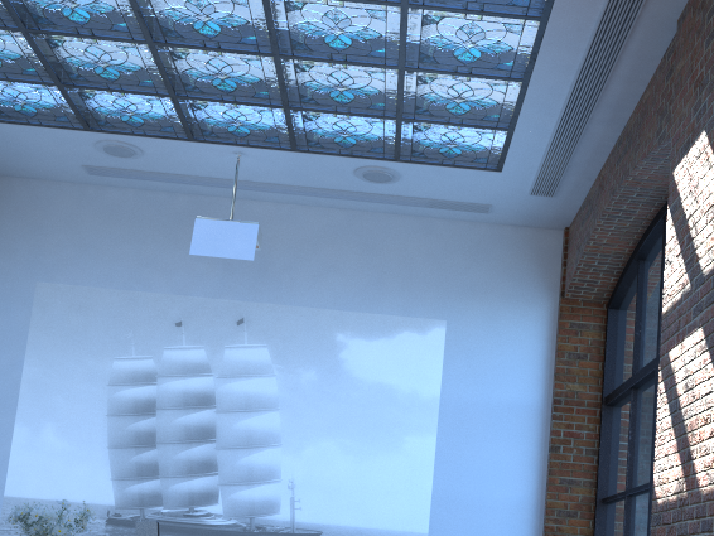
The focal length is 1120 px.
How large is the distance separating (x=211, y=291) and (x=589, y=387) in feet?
10.8

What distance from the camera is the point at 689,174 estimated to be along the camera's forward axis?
5422mm

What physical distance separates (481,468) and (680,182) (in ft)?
13.6

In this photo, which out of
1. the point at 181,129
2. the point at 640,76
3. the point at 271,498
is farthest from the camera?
the point at 271,498

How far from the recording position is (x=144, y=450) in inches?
362

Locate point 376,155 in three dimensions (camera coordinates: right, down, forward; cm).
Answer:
(15, -83, 850)

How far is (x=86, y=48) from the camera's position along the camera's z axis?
7.29 m

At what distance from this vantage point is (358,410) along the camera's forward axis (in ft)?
30.4

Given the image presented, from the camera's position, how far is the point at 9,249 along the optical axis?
31.7ft

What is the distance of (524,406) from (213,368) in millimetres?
2612

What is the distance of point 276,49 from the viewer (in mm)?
6991

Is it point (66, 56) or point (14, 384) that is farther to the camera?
point (14, 384)

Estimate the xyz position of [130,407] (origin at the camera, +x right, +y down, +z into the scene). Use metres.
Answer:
(-1.87, 1.16, 9.30)

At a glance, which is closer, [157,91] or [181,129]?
[157,91]

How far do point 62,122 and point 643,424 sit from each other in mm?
4803

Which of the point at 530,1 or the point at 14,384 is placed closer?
the point at 530,1

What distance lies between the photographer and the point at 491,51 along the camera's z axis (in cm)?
670

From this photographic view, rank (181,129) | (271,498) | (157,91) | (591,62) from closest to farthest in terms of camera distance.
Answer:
(591,62) < (157,91) < (181,129) < (271,498)

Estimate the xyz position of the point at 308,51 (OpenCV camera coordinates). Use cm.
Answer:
(-29, -130, 698)

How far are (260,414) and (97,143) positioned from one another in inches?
98.0

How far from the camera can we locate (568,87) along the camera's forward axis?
7007mm

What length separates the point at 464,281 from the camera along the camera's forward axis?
9541 millimetres

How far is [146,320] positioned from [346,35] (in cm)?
371
